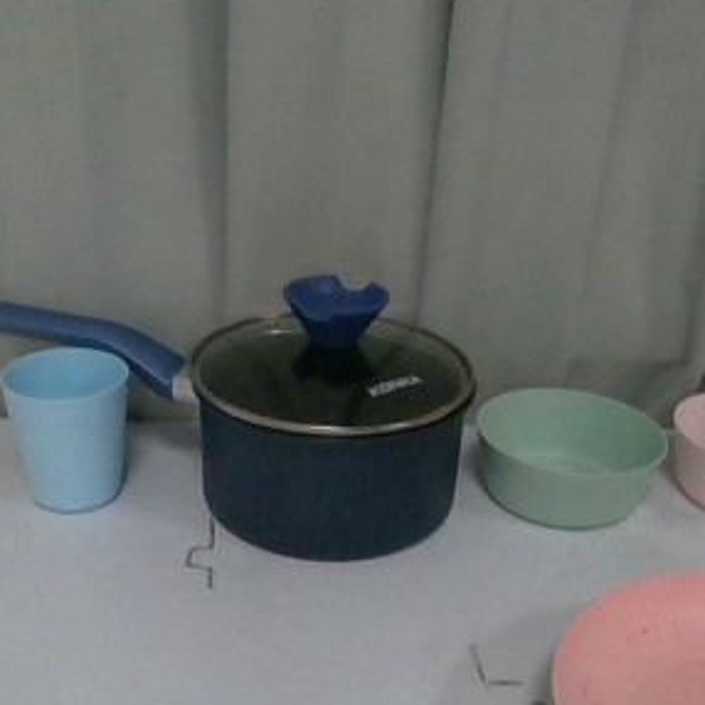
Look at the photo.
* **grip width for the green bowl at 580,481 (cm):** 11.4
